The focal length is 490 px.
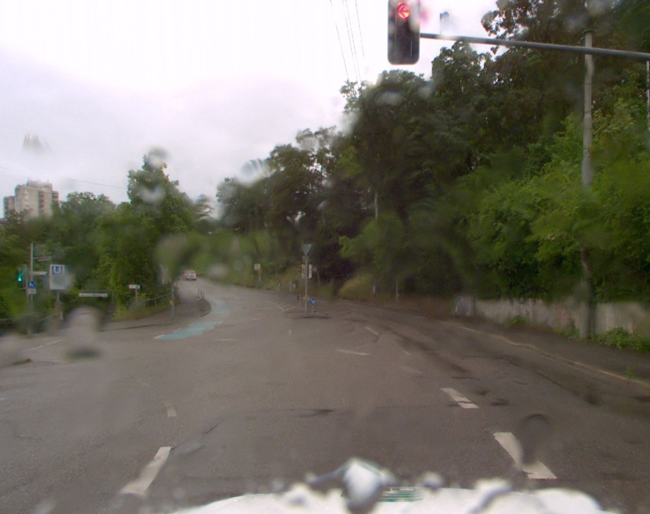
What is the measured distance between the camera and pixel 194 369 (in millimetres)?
11242

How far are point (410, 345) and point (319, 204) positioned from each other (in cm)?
4527

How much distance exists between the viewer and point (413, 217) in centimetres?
3068

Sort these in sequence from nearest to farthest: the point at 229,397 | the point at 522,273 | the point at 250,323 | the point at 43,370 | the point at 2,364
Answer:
the point at 229,397, the point at 43,370, the point at 2,364, the point at 522,273, the point at 250,323

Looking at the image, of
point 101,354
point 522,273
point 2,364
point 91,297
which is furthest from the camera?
point 91,297

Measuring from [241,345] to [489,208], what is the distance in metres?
11.8

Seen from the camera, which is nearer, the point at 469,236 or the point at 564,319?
the point at 564,319

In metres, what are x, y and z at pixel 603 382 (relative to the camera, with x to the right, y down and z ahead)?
(5.09, 2.24, 8.34)

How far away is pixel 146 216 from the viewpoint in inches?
1509

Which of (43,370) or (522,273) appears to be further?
(522,273)

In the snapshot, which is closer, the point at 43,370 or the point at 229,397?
the point at 229,397

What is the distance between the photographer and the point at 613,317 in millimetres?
13232

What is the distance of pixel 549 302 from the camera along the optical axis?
17584 mm

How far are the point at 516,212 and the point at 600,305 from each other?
18.7ft

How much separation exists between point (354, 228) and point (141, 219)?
75.6 ft

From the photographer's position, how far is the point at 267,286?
6666 cm

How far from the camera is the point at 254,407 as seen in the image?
23.1ft

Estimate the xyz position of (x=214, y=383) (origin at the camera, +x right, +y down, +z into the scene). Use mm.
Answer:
(-2029, 2351, 9344)

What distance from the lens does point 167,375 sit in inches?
413

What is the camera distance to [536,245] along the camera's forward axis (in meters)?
18.4

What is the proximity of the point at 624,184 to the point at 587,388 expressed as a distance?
6.92m

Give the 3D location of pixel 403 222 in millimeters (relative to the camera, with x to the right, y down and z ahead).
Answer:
(5500, -2281, 33673)

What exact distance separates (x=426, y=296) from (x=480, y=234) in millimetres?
12766
